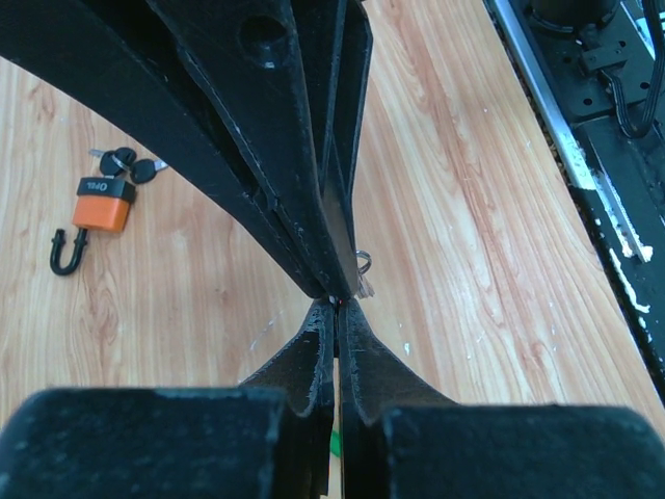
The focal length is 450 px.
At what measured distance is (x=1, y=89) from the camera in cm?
47.7

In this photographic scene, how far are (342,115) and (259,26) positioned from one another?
5.8 cm

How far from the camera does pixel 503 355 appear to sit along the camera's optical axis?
285 millimetres

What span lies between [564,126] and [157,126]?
1.070ft

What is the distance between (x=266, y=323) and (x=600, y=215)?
24.4 cm

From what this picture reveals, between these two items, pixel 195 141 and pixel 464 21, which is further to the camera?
pixel 464 21

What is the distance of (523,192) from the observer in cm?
31.8

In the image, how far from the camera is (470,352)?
0.952 ft

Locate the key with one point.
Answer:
(364,279)

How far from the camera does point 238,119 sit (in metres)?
0.08

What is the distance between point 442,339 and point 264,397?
278mm

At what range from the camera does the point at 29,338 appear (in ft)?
1.21

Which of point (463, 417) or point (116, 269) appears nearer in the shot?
point (463, 417)

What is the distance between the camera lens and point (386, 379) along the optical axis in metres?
0.08

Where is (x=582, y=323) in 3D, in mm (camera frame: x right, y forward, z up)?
(160, 281, -47)

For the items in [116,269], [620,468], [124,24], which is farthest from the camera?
[116,269]

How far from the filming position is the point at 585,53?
0.33m

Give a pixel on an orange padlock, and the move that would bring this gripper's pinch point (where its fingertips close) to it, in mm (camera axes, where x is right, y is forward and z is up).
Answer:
(98,212), offset (-194, 221, 49)

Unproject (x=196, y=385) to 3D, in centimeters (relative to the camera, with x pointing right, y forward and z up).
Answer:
(-9.7, 32.4, -9.7)
